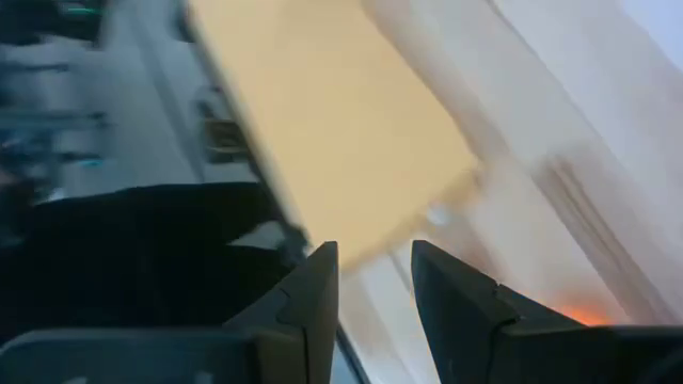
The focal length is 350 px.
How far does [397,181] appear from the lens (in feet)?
0.907

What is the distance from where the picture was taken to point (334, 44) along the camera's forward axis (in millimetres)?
303

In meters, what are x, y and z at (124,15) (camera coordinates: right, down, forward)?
(-0.411, -0.336, 0.645)

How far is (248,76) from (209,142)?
0.086 meters

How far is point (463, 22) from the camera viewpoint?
24.3 centimetres

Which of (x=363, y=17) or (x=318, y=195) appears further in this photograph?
(x=318, y=195)

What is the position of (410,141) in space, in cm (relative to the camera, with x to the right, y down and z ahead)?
(5.1, -4.0, 26.6)

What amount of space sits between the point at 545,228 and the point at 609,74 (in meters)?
0.098

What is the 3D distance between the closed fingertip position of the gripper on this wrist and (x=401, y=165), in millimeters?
172

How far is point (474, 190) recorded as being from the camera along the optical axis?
9.87 inches

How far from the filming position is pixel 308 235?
0.347 meters

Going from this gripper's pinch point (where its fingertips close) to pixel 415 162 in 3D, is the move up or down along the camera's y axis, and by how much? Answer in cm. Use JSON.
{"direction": "up", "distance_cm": 4.2}

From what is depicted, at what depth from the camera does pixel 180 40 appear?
1.625 ft

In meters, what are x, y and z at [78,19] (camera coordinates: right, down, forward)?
(-0.483, -0.319, 0.627)

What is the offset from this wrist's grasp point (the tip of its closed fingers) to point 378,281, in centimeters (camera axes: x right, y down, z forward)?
(2.2, 6.2, 21.3)

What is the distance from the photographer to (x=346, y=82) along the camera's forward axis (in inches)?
11.83

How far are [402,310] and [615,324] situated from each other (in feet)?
0.499

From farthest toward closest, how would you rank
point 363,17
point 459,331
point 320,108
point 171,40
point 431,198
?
point 171,40
point 320,108
point 363,17
point 431,198
point 459,331

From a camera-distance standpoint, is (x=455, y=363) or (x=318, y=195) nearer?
(x=455, y=363)

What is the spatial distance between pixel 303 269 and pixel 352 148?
0.228 meters

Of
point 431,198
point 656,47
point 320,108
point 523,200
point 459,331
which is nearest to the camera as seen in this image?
point 459,331

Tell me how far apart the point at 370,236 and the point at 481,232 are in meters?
0.089

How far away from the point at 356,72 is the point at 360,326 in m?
0.241

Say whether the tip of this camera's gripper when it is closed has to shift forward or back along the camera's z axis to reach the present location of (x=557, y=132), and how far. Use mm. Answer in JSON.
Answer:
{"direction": "forward", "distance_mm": 106}

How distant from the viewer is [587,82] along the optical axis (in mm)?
203

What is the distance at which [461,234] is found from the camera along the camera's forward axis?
0.866 ft

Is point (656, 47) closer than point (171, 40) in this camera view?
Yes
